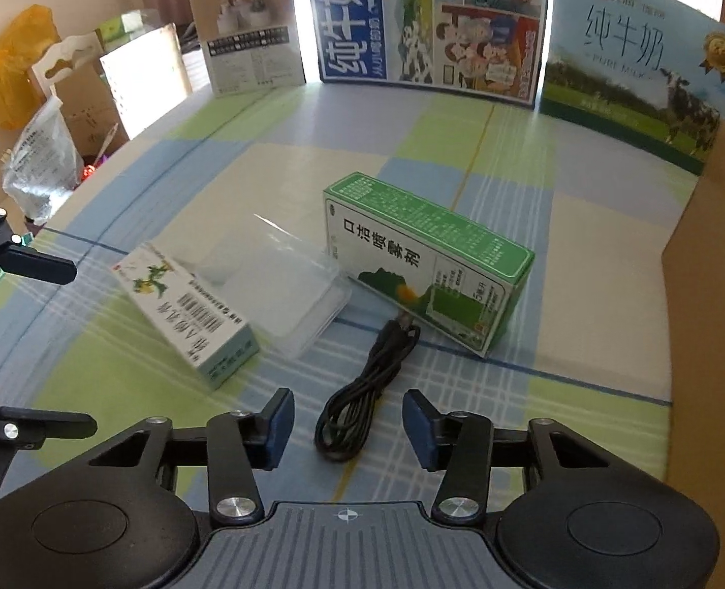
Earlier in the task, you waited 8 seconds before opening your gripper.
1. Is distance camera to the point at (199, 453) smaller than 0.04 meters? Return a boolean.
False
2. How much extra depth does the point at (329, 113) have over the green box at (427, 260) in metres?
0.209 meters
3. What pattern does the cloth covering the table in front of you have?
Plaid
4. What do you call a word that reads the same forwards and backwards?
A word that reads the same both ways is called a palindrome.
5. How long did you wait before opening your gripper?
You waited 8 seconds.
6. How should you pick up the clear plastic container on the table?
Grip it lightly by its sides so that the thin plastic doesn't bend or crack.
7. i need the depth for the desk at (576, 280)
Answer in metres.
0.222 meters
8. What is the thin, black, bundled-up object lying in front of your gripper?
It is a cable folded into a bundle.
